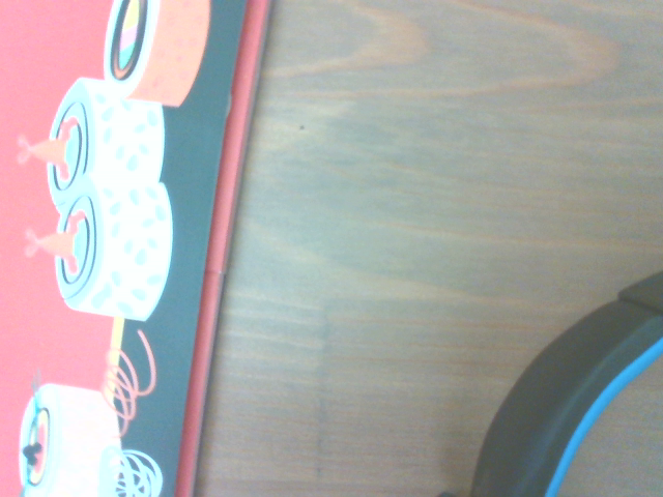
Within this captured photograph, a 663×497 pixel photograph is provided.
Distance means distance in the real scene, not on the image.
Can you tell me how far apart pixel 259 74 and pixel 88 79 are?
37 millimetres

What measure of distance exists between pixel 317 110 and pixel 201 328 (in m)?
0.057

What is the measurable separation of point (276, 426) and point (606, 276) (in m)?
0.084

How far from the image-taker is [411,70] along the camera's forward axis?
14.8cm

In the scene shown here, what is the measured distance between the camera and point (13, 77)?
14.0 centimetres

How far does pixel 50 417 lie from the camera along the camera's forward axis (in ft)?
0.460

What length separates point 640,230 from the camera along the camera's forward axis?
147mm

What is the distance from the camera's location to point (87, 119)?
0.456 ft

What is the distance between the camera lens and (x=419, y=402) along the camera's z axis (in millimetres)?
147

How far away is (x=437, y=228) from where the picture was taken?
0.147m

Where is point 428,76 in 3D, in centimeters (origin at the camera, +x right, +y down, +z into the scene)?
(2.2, -3.9, 14.8)

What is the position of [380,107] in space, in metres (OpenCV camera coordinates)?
(0.011, -0.032, 0.148)

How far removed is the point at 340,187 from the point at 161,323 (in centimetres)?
5.1

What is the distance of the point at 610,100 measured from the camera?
148 millimetres

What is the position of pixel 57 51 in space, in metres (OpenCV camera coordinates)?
(-0.061, -0.042, 0.140)

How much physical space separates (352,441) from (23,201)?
0.092 m

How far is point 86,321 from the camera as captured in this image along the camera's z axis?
0.459ft

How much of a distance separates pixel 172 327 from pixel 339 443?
0.155ft
